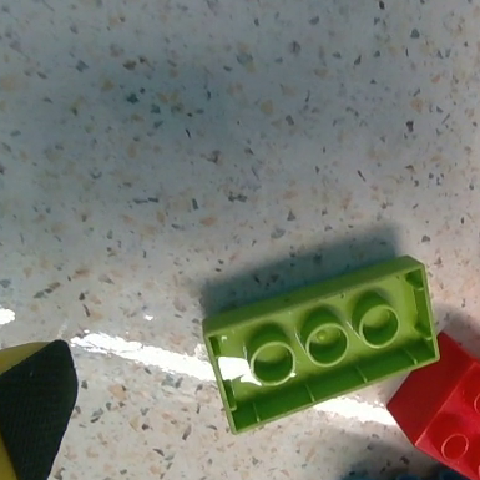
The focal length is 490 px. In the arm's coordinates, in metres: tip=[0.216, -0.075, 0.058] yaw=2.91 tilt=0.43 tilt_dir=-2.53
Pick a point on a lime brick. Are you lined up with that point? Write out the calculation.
Lime brick: pixel (324, 343)
Going straight down, the gripper lands at: (258, 283)
Gap right in the image ≈ 0.017 m
Gap up in the image ≈ -0.016 m
Image right, in the arm's axes = (cos(yaw), sin(yaw)) = (cos(2.91), sin(2.91)) = (-0.973, 0.230)
Image up, in the arm's axes = (-sin(yaw), cos(yaw)) = (-0.230, -0.973)
Move = gap right × image right + gap up × image up = 0.017 × (-0.973, 0.230) + (-0.016) × (-0.230, -0.973) = (-0.013, 0.019) m
Goal = tip + move = (0.216, -0.075) + (-0.013, 0.019) = (0.203, -0.056) m
Distance to move = √((-0.013)² + 0.019²) = 0.023 m
Lined up (within 0.02 m)? 0.023 ≥ 0.02, so no
